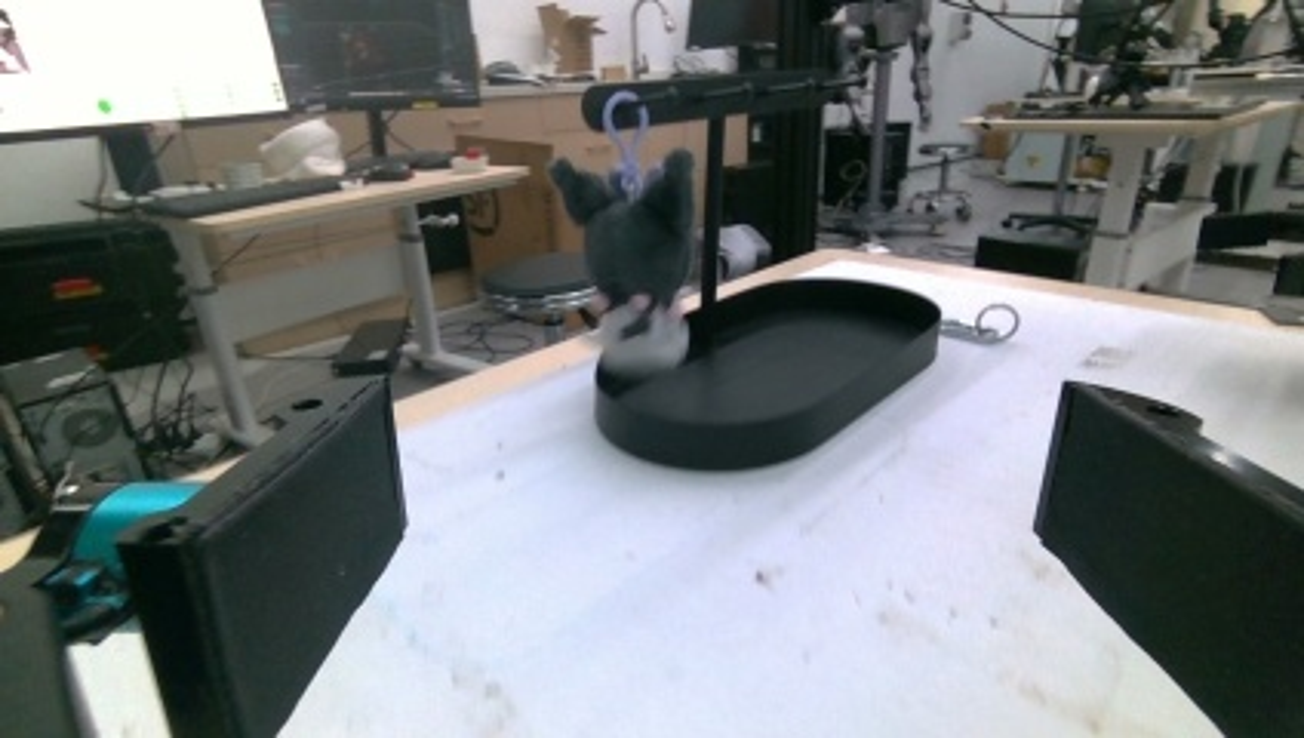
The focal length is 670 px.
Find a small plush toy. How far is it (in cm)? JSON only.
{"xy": [632, 213], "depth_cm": 37.9}
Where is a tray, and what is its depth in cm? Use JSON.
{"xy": [807, 345], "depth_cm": 51.8}
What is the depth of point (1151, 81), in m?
1.952
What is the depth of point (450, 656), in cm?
24.8
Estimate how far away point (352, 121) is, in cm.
196.6
